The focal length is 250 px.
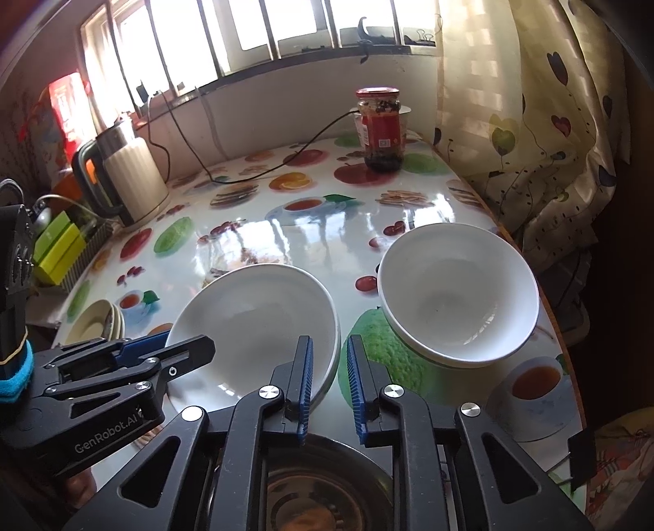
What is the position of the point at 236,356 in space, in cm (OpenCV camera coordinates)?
(-6.1, 5.3, 15.7)

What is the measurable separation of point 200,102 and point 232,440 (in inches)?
26.97

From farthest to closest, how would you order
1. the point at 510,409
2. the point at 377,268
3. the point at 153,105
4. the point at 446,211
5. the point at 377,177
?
the point at 153,105 > the point at 377,177 > the point at 446,211 > the point at 377,268 > the point at 510,409

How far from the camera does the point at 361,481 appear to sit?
0.336 ft

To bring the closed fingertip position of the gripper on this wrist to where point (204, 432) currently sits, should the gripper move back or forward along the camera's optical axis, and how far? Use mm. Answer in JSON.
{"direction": "back", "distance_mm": 72}

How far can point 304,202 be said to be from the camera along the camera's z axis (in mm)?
344

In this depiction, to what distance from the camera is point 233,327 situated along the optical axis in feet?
0.53

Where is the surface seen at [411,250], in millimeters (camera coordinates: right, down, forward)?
(61, -19, 173)

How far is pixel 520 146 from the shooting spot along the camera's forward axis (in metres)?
0.29

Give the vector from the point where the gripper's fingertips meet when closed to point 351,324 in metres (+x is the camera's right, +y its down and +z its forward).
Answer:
(0.019, 0.002, 0.075)

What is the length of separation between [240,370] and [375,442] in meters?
0.12

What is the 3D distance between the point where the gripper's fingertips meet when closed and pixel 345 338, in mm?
71

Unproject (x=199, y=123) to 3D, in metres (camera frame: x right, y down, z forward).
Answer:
(-0.324, -0.393, 0.494)

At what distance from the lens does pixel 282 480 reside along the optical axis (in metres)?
0.12

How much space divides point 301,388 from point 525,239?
483 millimetres

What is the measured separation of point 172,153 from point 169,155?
0.01 meters

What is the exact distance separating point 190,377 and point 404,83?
2.086 ft

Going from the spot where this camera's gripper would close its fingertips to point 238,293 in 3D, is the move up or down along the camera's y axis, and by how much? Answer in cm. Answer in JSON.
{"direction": "up", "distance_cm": 2.6}

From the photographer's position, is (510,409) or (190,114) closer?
(510,409)

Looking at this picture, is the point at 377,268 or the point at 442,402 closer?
the point at 442,402

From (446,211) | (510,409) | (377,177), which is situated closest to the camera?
(510,409)

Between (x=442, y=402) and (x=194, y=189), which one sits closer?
(x=442, y=402)

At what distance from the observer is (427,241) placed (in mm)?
174

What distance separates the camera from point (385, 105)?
29.0cm

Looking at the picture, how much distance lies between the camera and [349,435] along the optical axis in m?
0.14

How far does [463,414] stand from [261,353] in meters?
0.13

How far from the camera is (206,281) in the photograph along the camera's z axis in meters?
0.27
